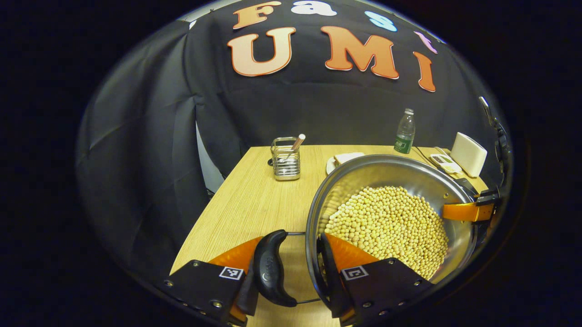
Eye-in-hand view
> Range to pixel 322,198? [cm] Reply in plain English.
It's 14.9 centimetres away.
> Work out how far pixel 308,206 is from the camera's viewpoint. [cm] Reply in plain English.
Roughly 26.2 centimetres from the viewpoint.
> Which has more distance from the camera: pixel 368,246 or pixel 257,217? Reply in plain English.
Pixel 257,217 is deeper.
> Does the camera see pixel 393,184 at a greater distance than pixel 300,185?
No.
